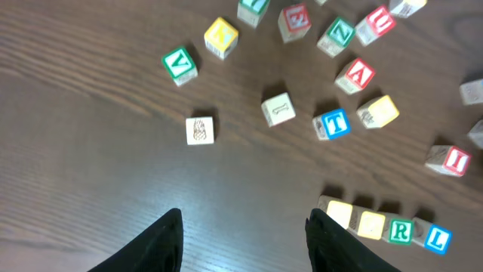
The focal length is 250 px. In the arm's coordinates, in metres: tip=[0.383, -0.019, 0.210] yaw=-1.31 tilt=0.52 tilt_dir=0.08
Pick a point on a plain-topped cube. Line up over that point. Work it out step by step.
Plain-topped cube: at (277, 108)
Spot straight below the gripper: (224, 171)
Offset right in the image ≈ 0.060 m
Offset up in the image ≈ 0.077 m
Image right, in the arm's axes = (cos(yaw), sin(yaw)) = (cos(-1.31), sin(-1.31)) = (0.258, -0.966)
Image up, in the arm's axes = (-sin(yaw), cos(yaw)) = (0.966, 0.258)
Move = offset right · image right + offset up · image up = 0.060 · (0.258, -0.966) + 0.077 · (0.966, 0.258) = (0.090, -0.038) m
New position = tip + move = (0.383, -0.019) + (0.090, -0.038) = (0.473, -0.057) m
Distance to move = √(0.090² + (-0.038)²) = 0.098 m
Lined up to begin with (within 0.02 m)? 0.098 ≥ 0.02, so no
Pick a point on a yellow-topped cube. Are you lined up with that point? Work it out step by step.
Yellow-topped cube: at (371, 224)
Spot straight below the gripper: (224, 171)
Offset right in the image ≈ 0.180 m
Offset up in the image ≈ -0.060 m
Image right, in the arm's axes = (cos(yaw), sin(yaw)) = (cos(-1.31), sin(-1.31)) = (0.258, -0.966)
Image up, in the arm's axes = (-sin(yaw), cos(yaw)) = (0.966, 0.258)
Move = offset right · image right + offset up · image up = 0.180 · (0.258, -0.966) + (-0.060) · (0.966, 0.258) = (-0.012, -0.189) m
New position = tip + move = (0.383, -0.019) + (-0.012, -0.189) = (0.371, -0.208) m
Distance to move = √((-0.012)² + (-0.189)²) = 0.189 m
Lined up (within 0.02 m)? 0.189 ≥ 0.02, so no
